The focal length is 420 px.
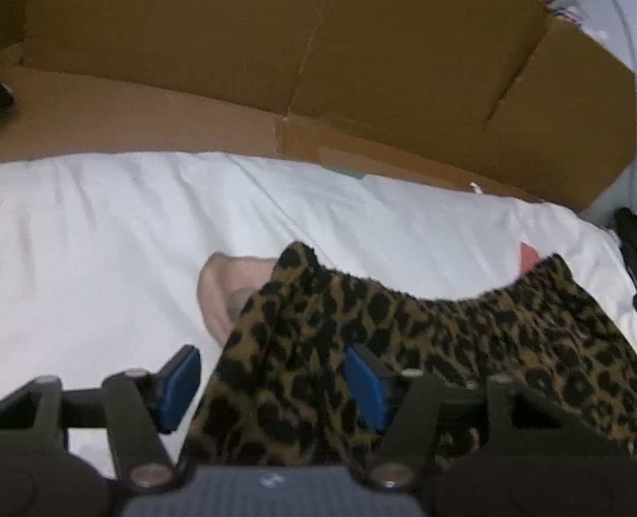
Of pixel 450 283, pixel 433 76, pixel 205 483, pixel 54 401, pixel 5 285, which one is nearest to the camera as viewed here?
pixel 205 483

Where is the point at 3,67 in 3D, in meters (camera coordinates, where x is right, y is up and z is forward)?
(-0.338, 0.212, 0.309)

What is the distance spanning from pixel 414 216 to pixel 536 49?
0.22m

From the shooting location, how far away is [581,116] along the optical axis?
38.2 cm

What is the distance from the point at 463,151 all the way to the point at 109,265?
39.1cm

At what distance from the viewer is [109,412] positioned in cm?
7.5

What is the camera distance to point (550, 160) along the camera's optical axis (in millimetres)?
441

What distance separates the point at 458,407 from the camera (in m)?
0.09

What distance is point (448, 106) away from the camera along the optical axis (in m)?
0.40

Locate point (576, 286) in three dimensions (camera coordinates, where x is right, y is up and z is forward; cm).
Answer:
(24.8, -2.7, 33.2)

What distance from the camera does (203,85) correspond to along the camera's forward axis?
1.227 feet

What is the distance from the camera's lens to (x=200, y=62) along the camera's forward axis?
13.97 inches

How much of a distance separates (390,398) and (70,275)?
0.19 m

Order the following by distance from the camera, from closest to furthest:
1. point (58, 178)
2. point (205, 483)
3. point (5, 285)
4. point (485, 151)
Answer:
point (205, 483) → point (5, 285) → point (58, 178) → point (485, 151)

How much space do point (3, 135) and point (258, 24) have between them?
0.839 feet

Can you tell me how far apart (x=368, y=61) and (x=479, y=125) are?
0.482ft

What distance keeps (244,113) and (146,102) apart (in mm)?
100

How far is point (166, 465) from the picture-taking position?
0.190 ft

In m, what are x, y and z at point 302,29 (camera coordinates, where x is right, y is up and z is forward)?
(-0.010, 0.212, 0.335)

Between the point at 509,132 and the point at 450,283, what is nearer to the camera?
the point at 450,283

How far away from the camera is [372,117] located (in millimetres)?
410

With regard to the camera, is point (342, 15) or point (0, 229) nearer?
point (0, 229)

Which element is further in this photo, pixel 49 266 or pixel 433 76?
pixel 433 76
